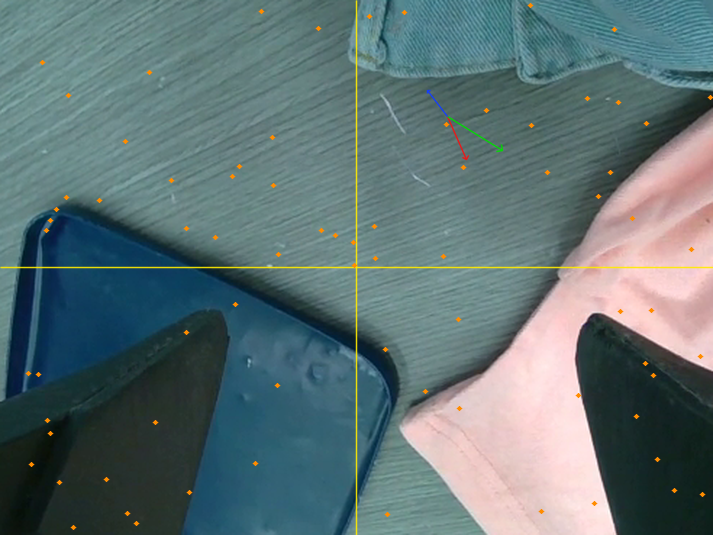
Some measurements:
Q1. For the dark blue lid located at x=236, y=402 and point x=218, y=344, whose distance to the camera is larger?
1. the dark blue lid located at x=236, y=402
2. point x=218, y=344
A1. 1.

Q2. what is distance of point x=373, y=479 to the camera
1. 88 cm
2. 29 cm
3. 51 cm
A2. 2.

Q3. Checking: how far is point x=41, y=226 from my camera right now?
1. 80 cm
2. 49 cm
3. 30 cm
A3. 3.

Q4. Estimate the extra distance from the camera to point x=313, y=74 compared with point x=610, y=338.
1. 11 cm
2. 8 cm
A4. 1.

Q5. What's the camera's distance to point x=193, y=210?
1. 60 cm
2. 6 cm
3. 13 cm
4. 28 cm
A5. 4.

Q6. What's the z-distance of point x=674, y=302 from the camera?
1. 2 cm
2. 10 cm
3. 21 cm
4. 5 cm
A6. 3.

